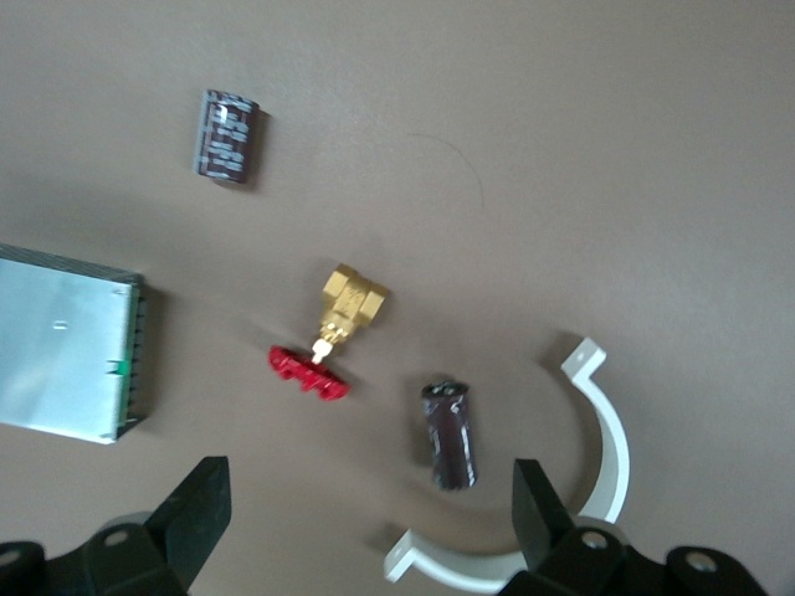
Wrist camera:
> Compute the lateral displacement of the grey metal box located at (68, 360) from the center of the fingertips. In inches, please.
7.1 inches left.
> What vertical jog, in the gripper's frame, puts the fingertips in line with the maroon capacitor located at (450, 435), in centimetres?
Go 2.8 centimetres down.
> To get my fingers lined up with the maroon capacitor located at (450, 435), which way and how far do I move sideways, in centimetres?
3.9 centimetres right or so.
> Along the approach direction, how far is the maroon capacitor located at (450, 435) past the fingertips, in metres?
I'd say 0.123 metres.
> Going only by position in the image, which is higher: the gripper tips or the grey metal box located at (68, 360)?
The grey metal box located at (68, 360) is higher in the image.
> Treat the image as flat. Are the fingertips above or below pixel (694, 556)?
The fingertips appear above pixel (694, 556) in the image.
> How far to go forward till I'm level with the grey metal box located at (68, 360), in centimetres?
About 11.1 centimetres.
